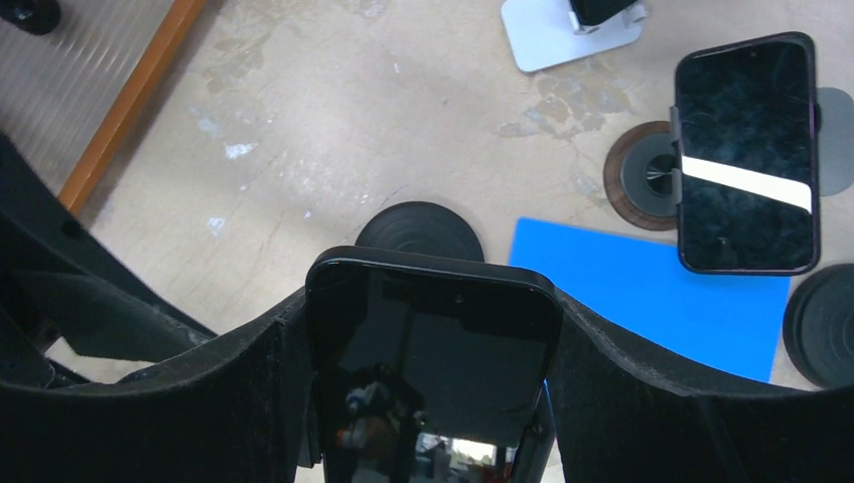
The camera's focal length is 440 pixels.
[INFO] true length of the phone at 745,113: 14.8 cm
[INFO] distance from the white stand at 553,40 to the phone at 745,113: 16.5 cm
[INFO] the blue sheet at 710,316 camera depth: 36.6 cm
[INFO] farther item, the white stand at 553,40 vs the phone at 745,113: the white stand
